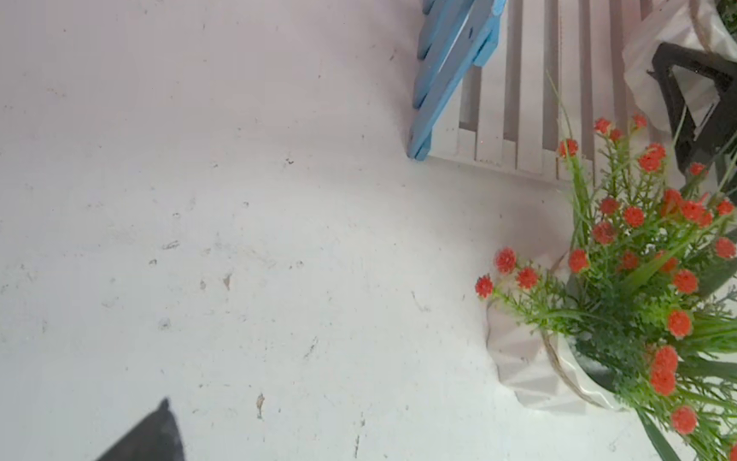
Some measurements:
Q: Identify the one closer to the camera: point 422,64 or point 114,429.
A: Point 114,429.
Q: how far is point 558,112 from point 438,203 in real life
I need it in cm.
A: 12.0 centimetres.
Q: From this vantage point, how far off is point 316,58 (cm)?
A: 38.2 centimetres.
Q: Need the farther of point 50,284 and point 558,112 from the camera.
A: Point 558,112.
